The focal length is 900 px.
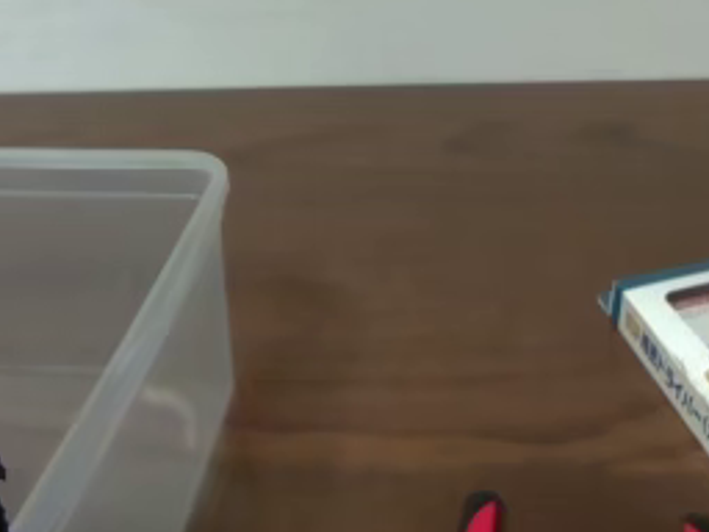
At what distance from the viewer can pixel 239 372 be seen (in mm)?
381

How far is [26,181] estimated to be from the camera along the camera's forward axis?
1.091ft

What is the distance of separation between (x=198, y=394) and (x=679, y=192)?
29.3 cm

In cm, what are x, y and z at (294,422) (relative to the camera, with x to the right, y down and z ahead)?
(-2.2, 6.0, 35.3)

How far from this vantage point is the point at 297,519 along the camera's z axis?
0.32 meters

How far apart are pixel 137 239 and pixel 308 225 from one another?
0.14 metres

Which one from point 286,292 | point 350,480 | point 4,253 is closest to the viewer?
point 350,480

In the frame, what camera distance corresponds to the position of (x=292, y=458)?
0.34m

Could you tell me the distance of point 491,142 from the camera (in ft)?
1.75

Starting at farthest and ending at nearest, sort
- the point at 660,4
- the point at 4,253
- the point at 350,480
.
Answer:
the point at 660,4 → the point at 4,253 → the point at 350,480

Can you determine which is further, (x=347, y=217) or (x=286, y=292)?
(x=347, y=217)

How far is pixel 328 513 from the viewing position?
0.32 m

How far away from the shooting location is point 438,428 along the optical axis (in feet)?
1.13

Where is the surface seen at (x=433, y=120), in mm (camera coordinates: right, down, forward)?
(50, -92, 563)

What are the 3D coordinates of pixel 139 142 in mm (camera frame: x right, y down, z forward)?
(-131, -76, 563)

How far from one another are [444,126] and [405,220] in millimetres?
111

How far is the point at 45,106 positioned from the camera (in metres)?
0.62

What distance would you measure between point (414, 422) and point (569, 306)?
0.320 ft

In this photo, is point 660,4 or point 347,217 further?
point 660,4

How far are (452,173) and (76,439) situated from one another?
0.33 meters

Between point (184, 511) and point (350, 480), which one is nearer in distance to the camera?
point (184, 511)

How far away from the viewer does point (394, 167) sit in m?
0.51

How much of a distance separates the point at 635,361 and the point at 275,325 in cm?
15.5
